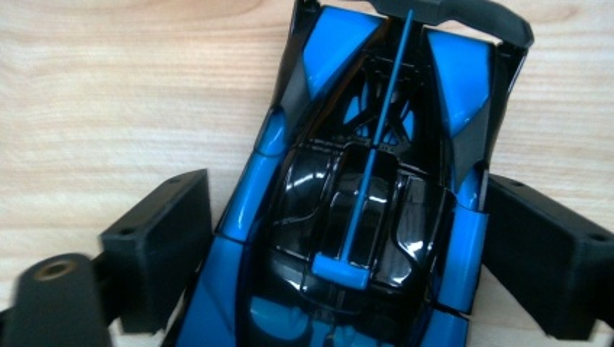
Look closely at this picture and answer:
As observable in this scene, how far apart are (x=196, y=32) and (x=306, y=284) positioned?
11.4 centimetres

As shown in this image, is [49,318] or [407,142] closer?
[49,318]

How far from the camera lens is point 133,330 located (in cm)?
6.3

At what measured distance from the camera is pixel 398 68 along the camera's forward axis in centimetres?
8.0

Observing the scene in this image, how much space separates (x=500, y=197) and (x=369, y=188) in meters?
0.033

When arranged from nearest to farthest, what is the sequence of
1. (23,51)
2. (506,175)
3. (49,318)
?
(49,318) → (506,175) → (23,51)

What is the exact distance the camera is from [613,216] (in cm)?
10.2

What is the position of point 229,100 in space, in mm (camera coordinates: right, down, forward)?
(-29, -28, 120)

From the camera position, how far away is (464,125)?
0.249ft

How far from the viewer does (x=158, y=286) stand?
63mm

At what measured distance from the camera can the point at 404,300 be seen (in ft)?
0.229

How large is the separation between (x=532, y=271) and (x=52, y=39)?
185 millimetres

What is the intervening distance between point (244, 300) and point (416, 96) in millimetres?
65

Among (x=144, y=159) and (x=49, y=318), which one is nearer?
(x=49, y=318)

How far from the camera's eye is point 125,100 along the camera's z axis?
120 mm

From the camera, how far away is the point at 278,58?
0.414 ft

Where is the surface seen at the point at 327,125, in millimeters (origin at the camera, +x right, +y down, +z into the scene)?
(5, -12, 79)
